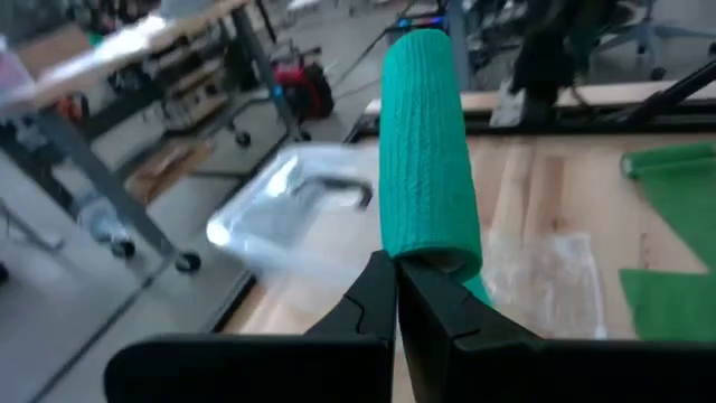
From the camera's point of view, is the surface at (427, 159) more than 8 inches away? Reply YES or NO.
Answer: NO
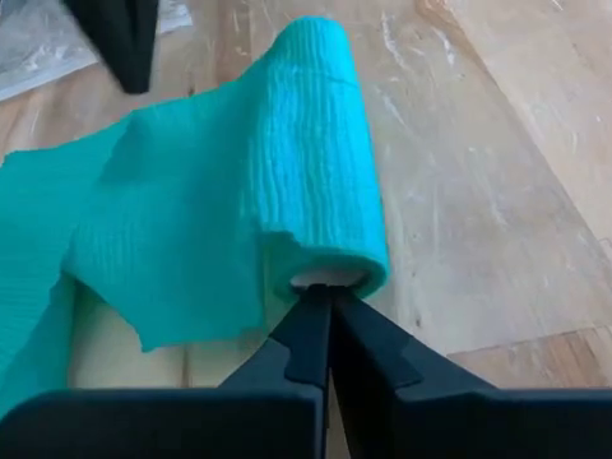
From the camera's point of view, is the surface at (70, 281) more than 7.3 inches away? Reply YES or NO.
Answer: NO
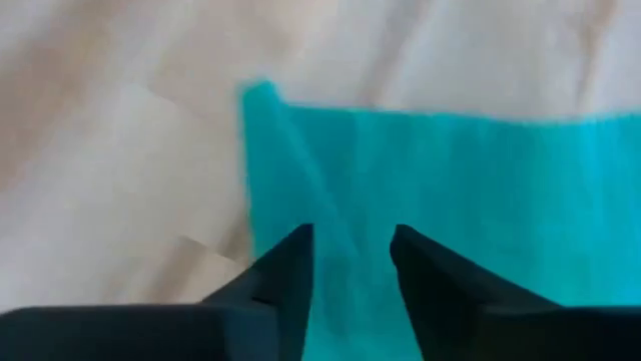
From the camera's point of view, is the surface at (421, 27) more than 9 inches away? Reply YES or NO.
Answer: NO
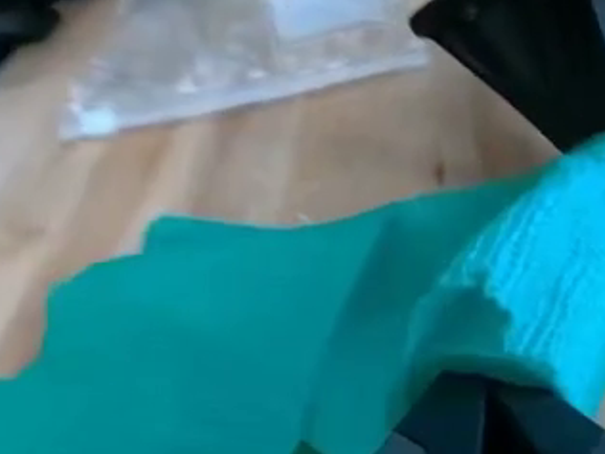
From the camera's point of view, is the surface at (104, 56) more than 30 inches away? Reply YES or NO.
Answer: NO
